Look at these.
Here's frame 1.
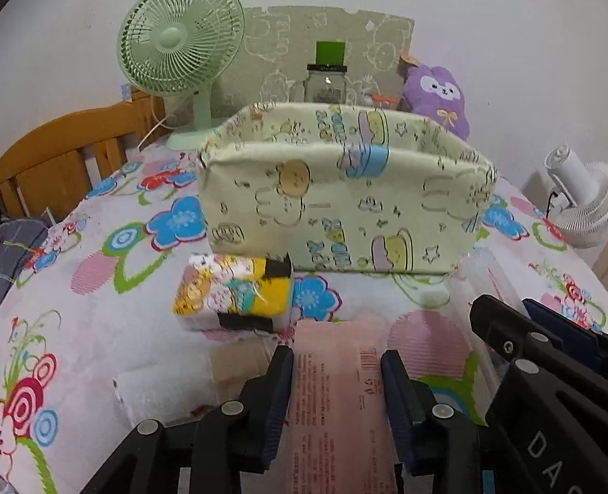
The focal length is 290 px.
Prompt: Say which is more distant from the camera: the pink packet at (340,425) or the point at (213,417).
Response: the pink packet at (340,425)

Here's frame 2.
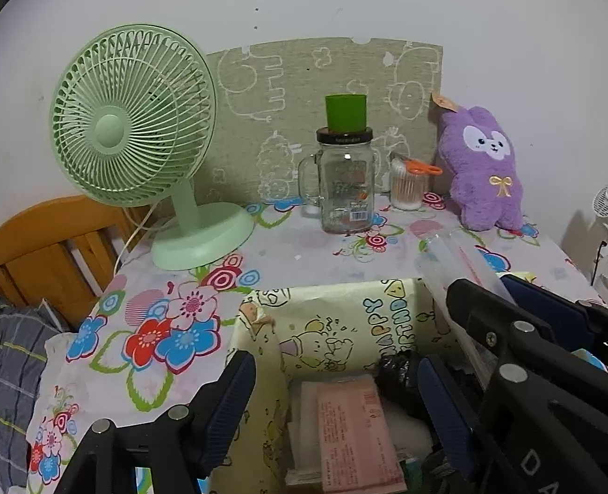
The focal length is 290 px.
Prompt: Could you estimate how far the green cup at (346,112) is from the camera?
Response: 323 millimetres

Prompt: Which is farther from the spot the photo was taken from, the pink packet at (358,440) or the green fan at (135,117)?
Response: the green fan

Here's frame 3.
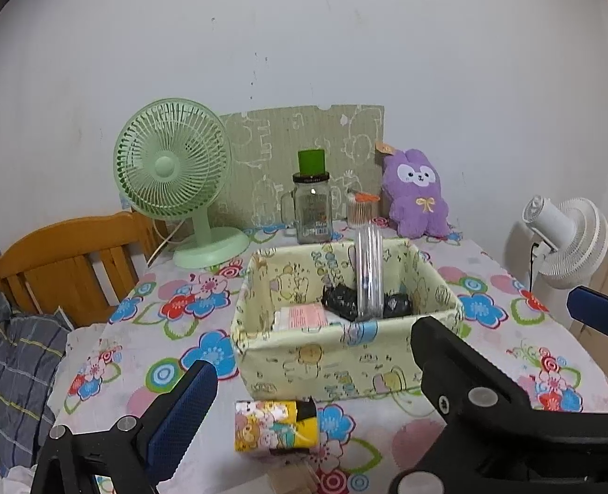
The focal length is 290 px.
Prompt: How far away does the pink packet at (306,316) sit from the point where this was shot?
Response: 290 millimetres

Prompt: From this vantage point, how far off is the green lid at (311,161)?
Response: 532 millimetres

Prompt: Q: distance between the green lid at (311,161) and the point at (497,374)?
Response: 516 millimetres

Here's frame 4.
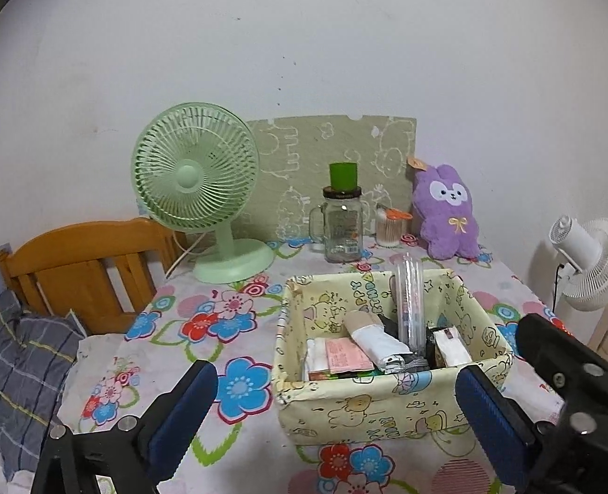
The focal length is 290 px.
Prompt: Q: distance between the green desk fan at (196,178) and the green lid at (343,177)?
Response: 253 millimetres

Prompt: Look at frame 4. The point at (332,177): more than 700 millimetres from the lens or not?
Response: no

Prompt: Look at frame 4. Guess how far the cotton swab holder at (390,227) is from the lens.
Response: 589 millimetres

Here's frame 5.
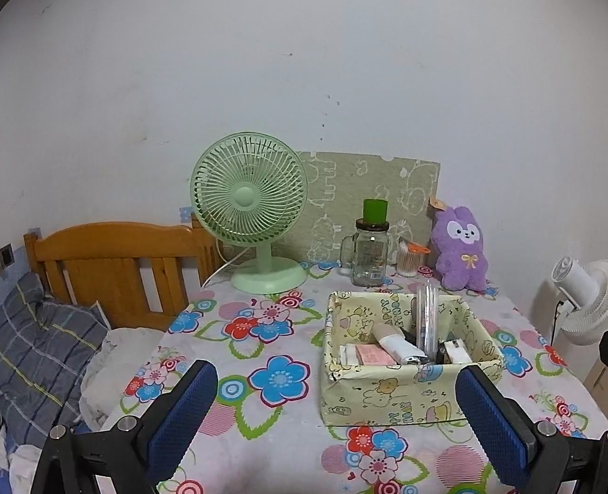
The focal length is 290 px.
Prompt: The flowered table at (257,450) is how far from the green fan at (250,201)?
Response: 381 millimetres

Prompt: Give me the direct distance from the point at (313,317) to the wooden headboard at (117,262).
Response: 683 millimetres

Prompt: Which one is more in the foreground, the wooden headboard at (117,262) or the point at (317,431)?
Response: the point at (317,431)

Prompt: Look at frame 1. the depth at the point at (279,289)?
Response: 171 millimetres

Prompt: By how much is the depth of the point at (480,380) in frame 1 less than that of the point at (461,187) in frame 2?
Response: 244 millimetres

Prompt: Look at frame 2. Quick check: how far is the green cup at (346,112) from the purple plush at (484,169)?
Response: 222 millimetres

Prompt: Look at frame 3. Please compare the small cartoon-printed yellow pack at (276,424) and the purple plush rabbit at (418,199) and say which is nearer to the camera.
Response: the small cartoon-printed yellow pack

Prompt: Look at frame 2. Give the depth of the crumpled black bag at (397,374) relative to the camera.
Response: 158 millimetres

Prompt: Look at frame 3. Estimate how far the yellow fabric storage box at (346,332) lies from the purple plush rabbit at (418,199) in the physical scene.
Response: 449 millimetres

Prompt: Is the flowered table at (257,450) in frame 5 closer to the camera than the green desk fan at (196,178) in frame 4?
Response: yes

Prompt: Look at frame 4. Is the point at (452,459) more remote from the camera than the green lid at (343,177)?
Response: no

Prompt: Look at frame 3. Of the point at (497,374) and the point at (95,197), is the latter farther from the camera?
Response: yes

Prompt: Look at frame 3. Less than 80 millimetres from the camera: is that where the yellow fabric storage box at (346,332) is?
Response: no

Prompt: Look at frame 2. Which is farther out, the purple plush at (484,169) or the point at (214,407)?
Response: the purple plush at (484,169)

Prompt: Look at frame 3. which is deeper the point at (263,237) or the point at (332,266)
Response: the point at (263,237)

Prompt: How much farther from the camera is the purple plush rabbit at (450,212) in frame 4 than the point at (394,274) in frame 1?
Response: 315 millimetres

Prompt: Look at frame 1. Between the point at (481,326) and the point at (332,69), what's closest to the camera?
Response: the point at (481,326)

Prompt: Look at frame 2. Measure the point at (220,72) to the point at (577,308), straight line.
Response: 519 millimetres

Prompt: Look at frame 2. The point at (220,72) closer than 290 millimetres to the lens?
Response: no

